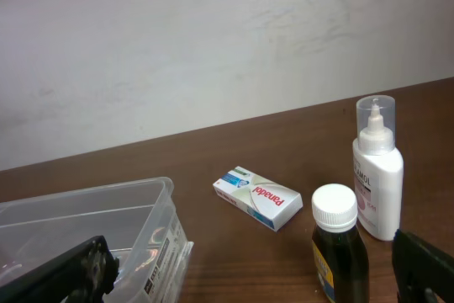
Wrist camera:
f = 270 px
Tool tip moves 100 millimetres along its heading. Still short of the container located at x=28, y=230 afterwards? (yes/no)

yes

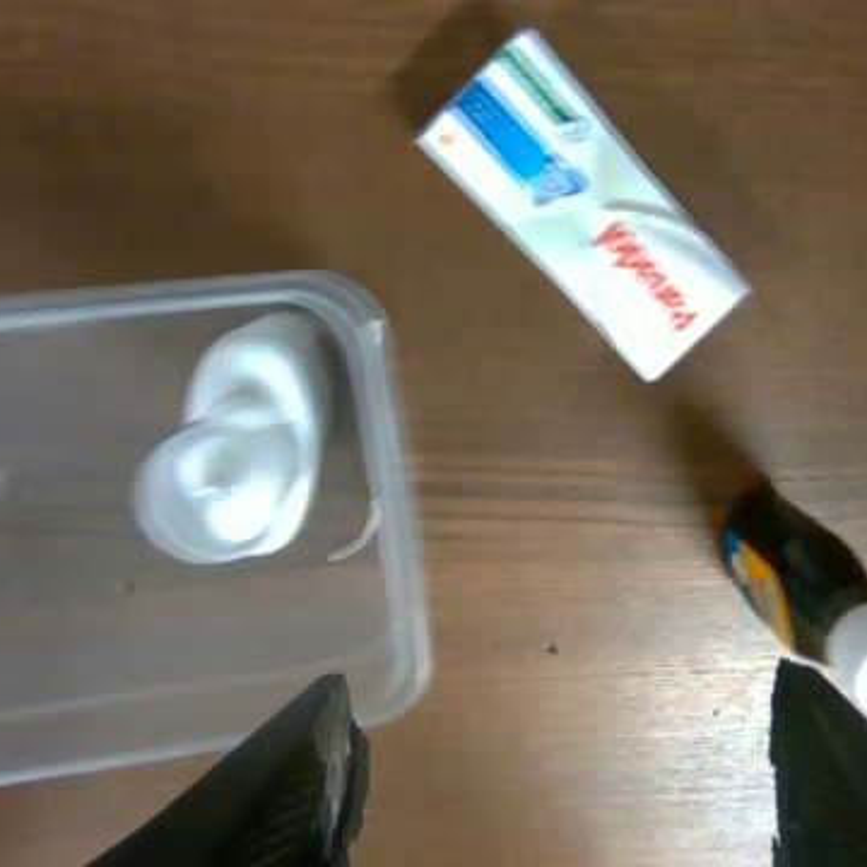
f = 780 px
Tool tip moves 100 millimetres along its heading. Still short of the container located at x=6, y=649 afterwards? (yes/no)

yes

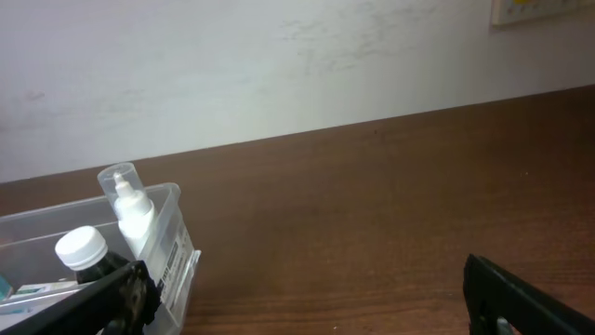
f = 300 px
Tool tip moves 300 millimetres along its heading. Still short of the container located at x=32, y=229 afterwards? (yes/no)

no

